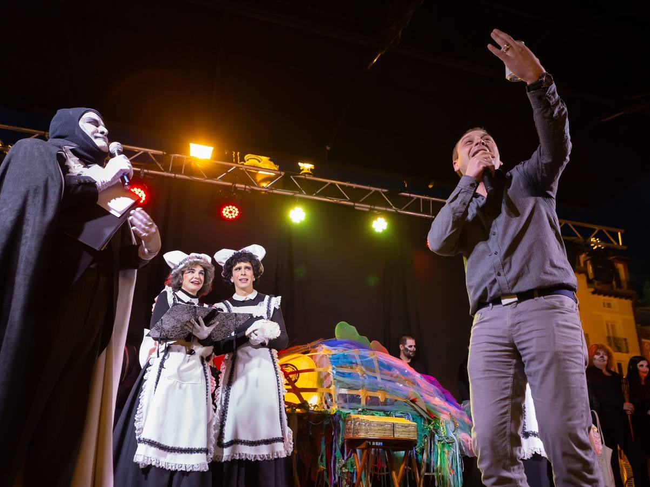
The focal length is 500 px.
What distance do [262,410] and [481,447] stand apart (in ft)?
6.92

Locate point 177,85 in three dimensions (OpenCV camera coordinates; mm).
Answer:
(-1794, -1922, 6120)

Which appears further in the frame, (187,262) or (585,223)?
(585,223)

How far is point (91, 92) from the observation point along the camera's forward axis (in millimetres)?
6206

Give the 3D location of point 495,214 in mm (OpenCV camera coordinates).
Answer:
(747, -126, 2155)

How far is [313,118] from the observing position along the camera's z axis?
21.7ft

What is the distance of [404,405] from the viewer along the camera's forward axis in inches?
202

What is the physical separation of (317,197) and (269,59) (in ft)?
6.18

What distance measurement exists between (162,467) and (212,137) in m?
4.72

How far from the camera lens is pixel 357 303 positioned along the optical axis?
7.04 m

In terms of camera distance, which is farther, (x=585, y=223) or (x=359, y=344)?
(x=585, y=223)

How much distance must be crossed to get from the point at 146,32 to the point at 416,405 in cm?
489

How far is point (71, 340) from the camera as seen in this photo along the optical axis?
1.70 metres

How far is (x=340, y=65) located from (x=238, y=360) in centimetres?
364

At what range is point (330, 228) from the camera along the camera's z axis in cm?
729

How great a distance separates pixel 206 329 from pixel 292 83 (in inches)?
142

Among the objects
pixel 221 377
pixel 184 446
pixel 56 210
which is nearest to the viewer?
pixel 56 210

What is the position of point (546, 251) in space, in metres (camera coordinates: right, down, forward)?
(0.88, 0.03, 1.95)

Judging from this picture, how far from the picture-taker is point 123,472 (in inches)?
129

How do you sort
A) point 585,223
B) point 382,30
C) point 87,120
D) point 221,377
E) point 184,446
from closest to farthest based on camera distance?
point 87,120, point 184,446, point 221,377, point 382,30, point 585,223

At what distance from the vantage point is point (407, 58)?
222 inches

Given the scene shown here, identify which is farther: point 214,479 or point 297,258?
point 297,258

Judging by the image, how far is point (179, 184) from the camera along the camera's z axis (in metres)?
6.73
